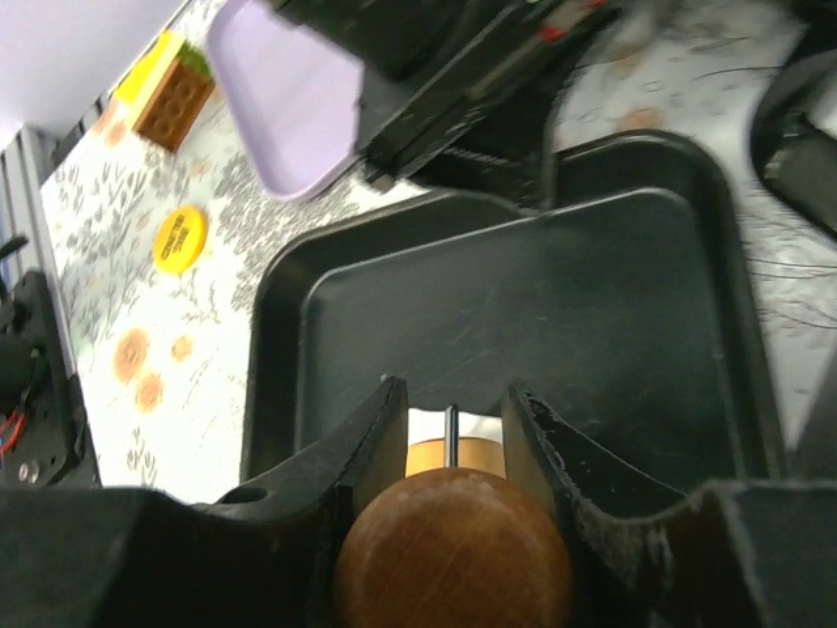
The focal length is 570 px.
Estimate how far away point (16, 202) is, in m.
0.549
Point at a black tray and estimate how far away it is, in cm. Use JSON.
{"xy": [447, 293], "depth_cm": 28.1}
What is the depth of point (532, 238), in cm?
26.7
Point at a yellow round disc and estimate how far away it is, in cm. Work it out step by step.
Position in the image: (182, 234)
Endpoints: (164, 271), (195, 209)
Size in the image = √((195 - 164)² + (271 - 209)²) = 69 px
Real size ≈ 4.8 cm
Depth = focal length · real size / size in the image = 570 · 4.8 / 69 = 39.7 cm
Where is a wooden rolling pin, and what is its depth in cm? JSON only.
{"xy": [455, 556], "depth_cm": 6.6}
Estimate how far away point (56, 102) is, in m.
0.592
